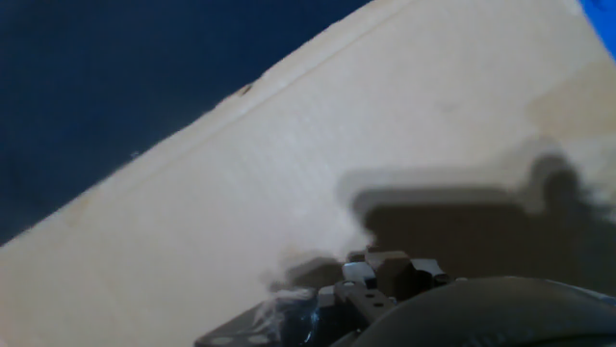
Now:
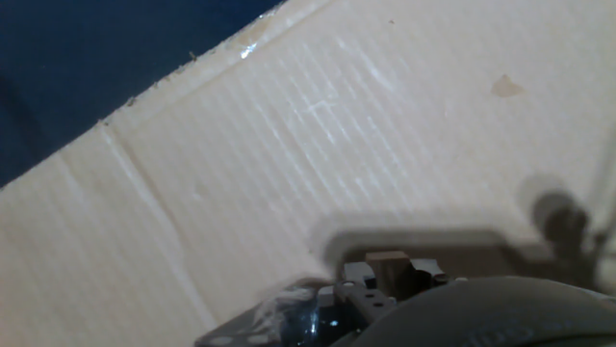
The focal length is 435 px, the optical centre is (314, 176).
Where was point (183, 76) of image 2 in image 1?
[21, 244]
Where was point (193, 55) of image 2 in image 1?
[29, 226]
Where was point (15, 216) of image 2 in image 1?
out of view
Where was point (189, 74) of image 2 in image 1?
[25, 242]
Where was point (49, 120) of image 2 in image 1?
out of view
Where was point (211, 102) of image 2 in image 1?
[44, 266]
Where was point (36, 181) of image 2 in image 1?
out of view
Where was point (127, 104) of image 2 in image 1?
out of view
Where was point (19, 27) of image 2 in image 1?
out of view
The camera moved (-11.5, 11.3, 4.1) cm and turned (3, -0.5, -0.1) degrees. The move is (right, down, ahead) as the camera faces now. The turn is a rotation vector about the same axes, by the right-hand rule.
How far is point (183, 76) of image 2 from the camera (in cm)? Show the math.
Same point in image 1: (21, 244)
Lens distortion: small
Corrected for the turn = (21, 244) rotated by (-3, 0.5, 0.1) degrees = (24, 267)
Disparity in y = 267 − 76 = 191 px
Pixels from centre = 267 − 176 = 91 px
Depth = (focal length × move down − pixels from centre × move ahead) ÷ disparity = (435 × 11.3 − 91 × 4.1) ÷ 191 = (4915.5 − 373.1) ÷ 191 = 4542.4 ÷ 191 = 23.8 cm
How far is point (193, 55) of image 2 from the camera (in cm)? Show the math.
Same point in image 1: (29, 226)
Lens distortion: small
Corrected for the turn = (29, 226) rotated by (-3, 0.5, 0.1) degrees = (32, 248)
Disparity in y = 248 − 55 = 193 px
Pixels from centre = 248 − 176 = 72 px
Depth = (focal length × move down − pixels from centre × move ahead) ÷ disparity = (435 × 11.3 − 72 × 4.1) ÷ 193 = (4915.5 − 295.2) ÷ 193 = 4620.3 ÷ 193 = 23.9 cm
